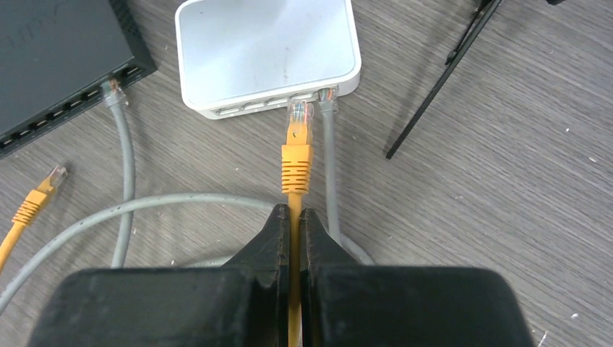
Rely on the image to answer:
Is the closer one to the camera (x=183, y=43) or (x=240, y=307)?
(x=240, y=307)

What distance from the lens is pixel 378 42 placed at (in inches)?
7.60

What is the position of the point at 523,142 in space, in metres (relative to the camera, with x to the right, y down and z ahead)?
(0.130, -0.021, 0.183)

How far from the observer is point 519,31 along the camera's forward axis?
183 mm

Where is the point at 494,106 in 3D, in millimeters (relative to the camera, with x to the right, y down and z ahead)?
(115, -42, 185)

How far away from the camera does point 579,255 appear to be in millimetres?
180

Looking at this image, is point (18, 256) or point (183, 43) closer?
point (183, 43)

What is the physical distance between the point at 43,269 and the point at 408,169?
0.868 feet

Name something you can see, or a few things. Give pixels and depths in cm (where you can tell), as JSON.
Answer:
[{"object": "plug", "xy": [298, 134], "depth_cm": 14.2}, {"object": "grey cable", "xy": [329, 166]}, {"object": "white switch", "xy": [267, 50], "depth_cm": 17.5}]

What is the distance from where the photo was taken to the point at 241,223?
0.673 ft

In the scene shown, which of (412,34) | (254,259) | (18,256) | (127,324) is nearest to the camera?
(127,324)

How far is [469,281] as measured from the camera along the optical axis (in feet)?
0.11

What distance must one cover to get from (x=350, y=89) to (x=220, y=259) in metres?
0.14

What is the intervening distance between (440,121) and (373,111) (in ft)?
0.13

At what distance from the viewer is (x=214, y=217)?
207 mm

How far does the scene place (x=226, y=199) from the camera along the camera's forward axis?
19.5 cm

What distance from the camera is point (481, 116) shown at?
186mm

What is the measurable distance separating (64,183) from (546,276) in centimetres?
32.1
